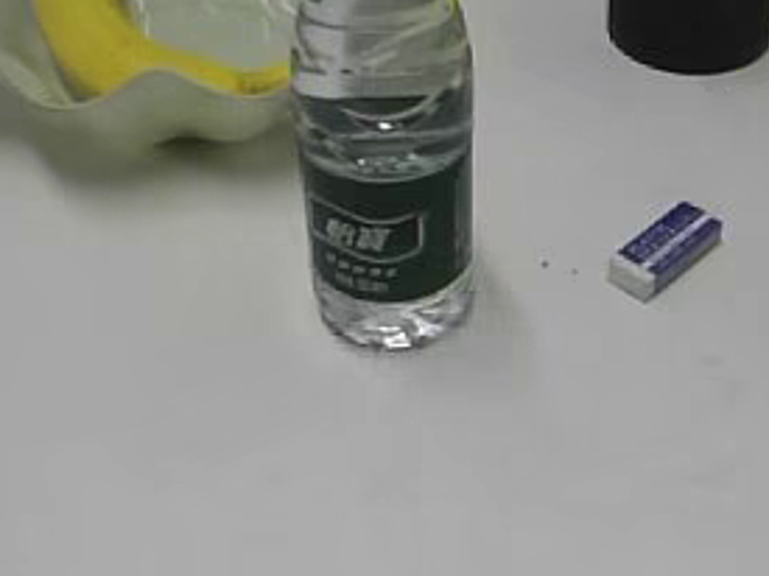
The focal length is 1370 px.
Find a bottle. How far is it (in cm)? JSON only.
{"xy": [384, 107], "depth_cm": 41.5}
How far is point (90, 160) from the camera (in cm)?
56.0
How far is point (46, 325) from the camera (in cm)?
49.5
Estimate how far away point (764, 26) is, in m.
0.615
